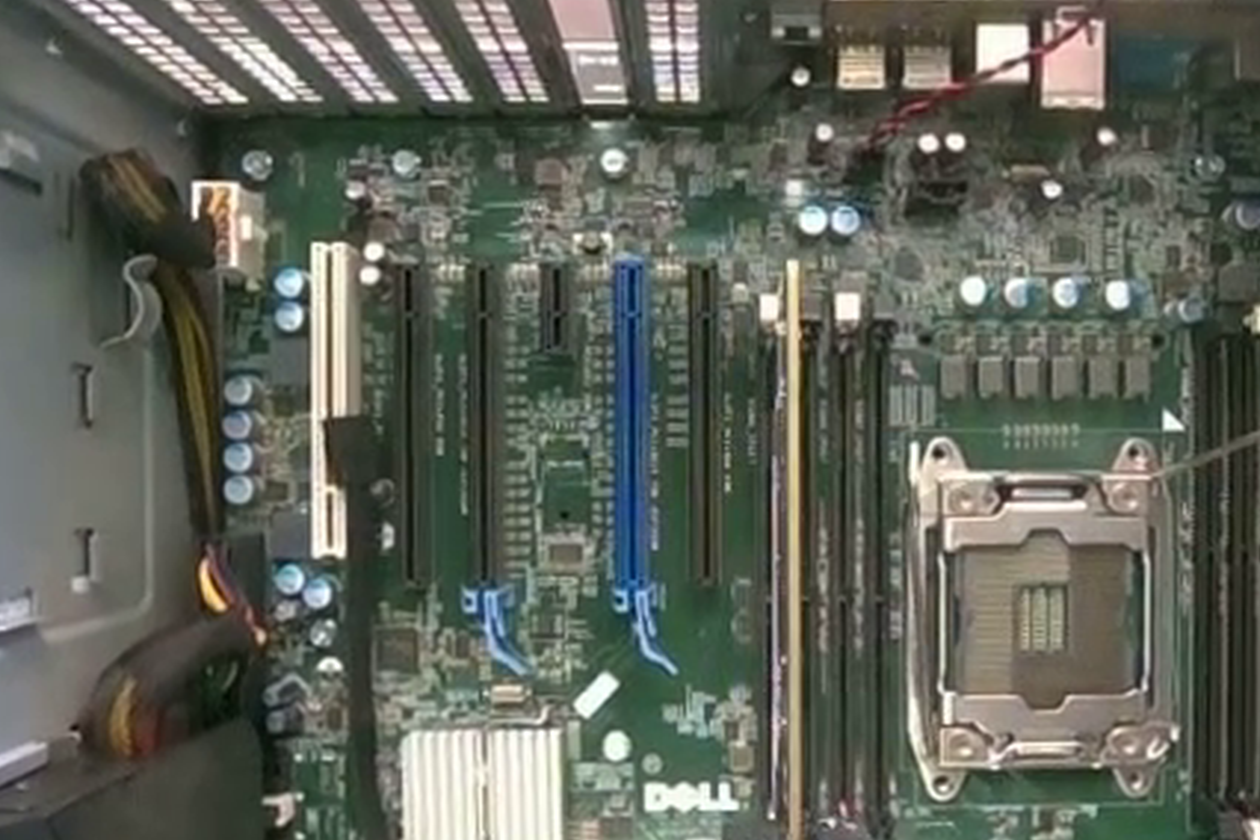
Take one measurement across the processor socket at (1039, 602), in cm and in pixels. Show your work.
Actual size ≈ 8.3 cm
Edge pixels: (1038, 476), (1042, 768)
Apparent size = √((1042 - 1038)² + (768 - 476)²) = 292 px
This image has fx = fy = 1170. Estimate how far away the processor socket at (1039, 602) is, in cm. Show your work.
Depth = focal length × actual size / apparent size = 1170 × 8.3 / 292 = 33.3 cm
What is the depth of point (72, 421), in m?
0.26
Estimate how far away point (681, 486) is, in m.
0.33
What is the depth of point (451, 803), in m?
0.32
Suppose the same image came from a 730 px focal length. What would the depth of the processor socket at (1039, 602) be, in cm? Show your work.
Depth = focal length × actual size / apparent size = 730 × 8.3 / 292 = 20.8 cm
